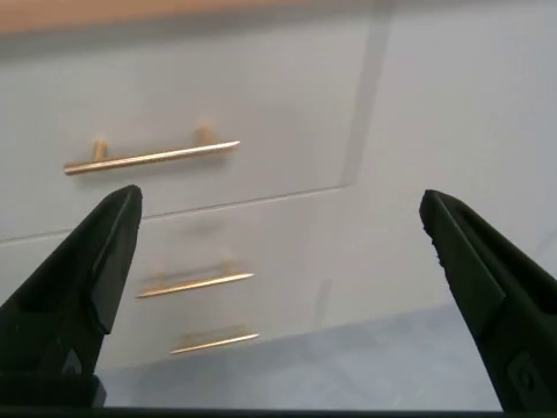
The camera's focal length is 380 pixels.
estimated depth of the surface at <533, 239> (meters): 0.640
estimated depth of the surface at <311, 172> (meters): 0.403
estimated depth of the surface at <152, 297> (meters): 0.511
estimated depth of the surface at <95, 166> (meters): 0.314
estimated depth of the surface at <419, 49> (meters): 0.319
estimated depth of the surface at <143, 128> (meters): 0.312
